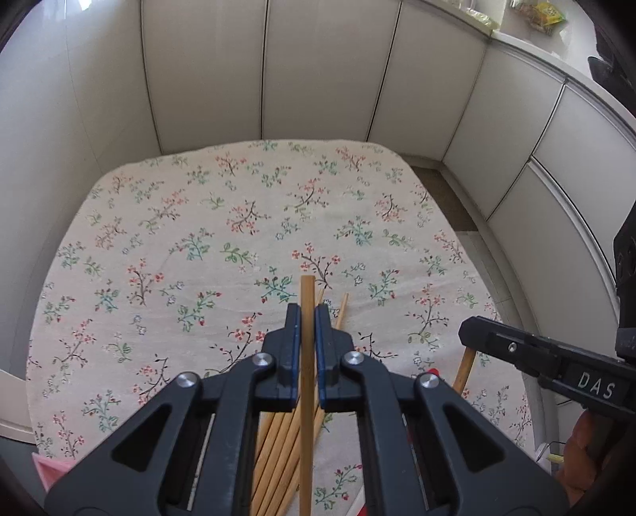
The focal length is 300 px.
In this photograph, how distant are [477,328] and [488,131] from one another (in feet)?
2.978

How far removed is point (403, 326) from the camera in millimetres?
227

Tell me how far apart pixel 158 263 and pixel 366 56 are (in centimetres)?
78.1

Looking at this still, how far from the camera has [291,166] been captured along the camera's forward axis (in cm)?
35.1

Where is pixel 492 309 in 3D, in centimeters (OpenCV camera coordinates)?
(24.6, 7.8, 24.6)

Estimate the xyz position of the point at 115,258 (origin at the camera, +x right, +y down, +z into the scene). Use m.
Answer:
(-0.230, 0.012, 0.230)

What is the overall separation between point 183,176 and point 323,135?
2.023ft

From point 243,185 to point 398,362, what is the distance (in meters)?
0.286

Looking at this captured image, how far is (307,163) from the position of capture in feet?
1.174

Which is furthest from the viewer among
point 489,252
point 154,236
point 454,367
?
point 489,252

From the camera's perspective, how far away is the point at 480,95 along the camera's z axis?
60.5 cm

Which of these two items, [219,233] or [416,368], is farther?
[219,233]

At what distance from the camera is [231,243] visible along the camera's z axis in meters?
0.266

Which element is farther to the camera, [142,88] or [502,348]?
[142,88]

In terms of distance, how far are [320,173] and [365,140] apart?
1.970 feet

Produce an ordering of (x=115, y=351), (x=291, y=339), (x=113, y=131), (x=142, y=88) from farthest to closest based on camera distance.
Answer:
(x=142, y=88), (x=113, y=131), (x=115, y=351), (x=291, y=339)

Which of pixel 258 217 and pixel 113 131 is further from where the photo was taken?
pixel 113 131

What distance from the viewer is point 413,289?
0.834 ft

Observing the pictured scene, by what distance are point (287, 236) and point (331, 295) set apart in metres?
0.085

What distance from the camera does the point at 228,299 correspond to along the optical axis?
227 mm

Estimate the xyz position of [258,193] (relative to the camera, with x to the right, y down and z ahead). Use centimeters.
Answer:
(-6.3, -7.4, 31.6)

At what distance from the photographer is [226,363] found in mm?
189

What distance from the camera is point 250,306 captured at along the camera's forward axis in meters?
0.226
